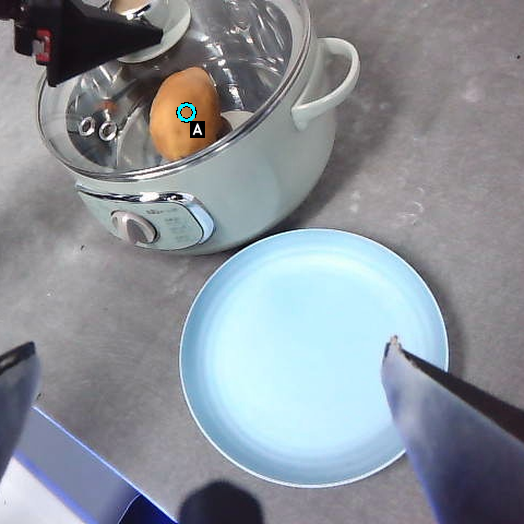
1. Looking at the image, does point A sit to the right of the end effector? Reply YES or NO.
NO
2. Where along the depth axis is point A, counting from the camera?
42.5 centimeters
